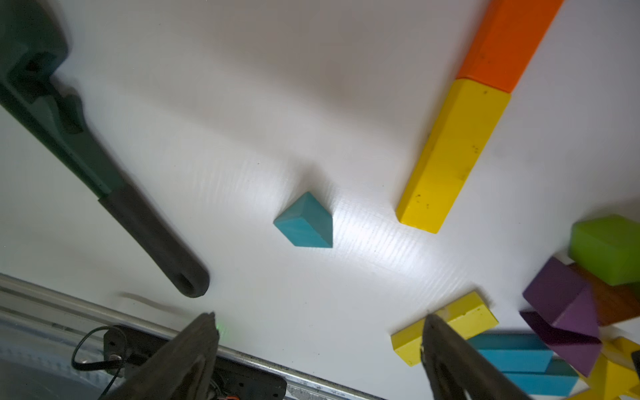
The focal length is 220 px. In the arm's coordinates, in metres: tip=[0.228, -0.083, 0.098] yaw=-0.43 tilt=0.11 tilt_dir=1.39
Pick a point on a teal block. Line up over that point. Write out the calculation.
Teal block: at (518, 353)
Where the gripper would land: (321, 250)
Error right in the image: about 0.177 m
Error up in the image: about -0.112 m
Image right, in the arm's axes = (cos(yaw), sin(yaw)) = (cos(-0.43), sin(-0.43)) = (0.909, -0.417)
Image up, in the arm's axes = (-sin(yaw), cos(yaw)) = (0.417, 0.909)
Move = error right * image right + error up * image up = 0.177 * (0.909, -0.417) + (-0.112) * (0.417, 0.909) = (0.114, -0.176) m
Target = tip + move = (0.228, -0.083) + (0.114, -0.176) = (0.342, -0.259) m
Length of the move = sqrt(0.114^2 + (-0.176)^2) = 0.210 m
Lined up to begin with (within 0.02 m)? 0.210 >= 0.02, so no
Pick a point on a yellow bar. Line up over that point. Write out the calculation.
Yellow bar: at (467, 315)
Where the gripper would land: (321, 250)
Error right in the image: about 0.122 m
Error up in the image: about -0.072 m
Image right, in the arm's axes = (cos(yaw), sin(yaw)) = (cos(-0.43), sin(-0.43)) = (0.909, -0.417)
Image up, in the arm's axes = (-sin(yaw), cos(yaw)) = (0.417, 0.909)
Move = error right * image right + error up * image up = 0.122 * (0.909, -0.417) + (-0.072) * (0.417, 0.909) = (0.081, -0.116) m
Target = tip + move = (0.228, -0.083) + (0.081, -0.116) = (0.309, -0.199) m
Length of the move = sqrt(0.081^2 + (-0.116)^2) = 0.141 m
Lined up to begin with (within 0.02 m)? 0.141 >= 0.02, so no
